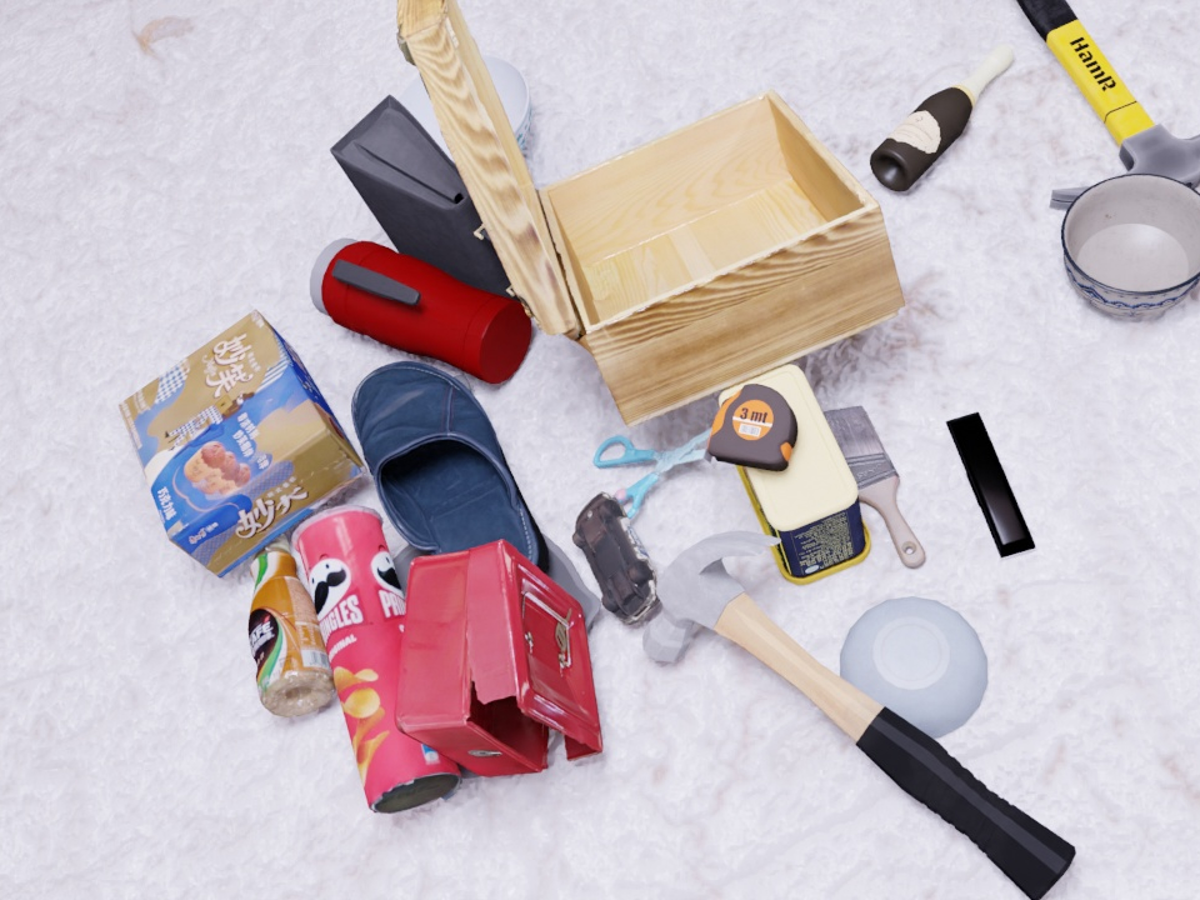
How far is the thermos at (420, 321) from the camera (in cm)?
102.7
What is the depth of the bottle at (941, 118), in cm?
103.0
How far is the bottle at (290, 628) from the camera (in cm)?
94.3
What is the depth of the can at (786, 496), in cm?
86.9
